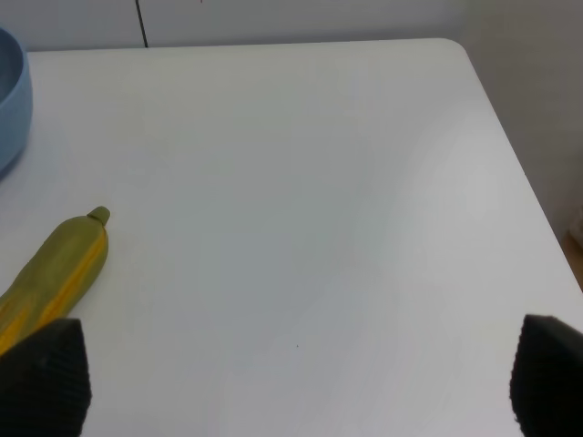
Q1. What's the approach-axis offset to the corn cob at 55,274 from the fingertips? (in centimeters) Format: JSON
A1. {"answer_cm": 26.3}

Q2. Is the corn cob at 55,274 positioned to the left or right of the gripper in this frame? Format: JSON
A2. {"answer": "left"}

